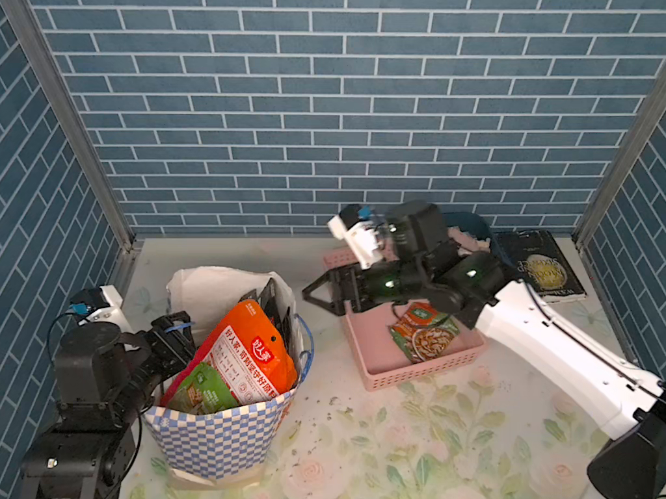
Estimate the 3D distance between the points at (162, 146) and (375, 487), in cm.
83.7
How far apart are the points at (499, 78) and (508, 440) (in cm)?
70.7
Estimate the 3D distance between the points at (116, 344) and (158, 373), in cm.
11.2
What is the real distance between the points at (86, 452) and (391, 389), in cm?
62.2
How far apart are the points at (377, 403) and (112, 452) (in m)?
0.575
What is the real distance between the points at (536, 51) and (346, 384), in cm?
74.5
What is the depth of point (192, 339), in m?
0.634
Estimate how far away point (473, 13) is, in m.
0.855
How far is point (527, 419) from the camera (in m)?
0.928
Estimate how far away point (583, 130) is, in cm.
104.7
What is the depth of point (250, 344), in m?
0.763
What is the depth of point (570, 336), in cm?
49.6
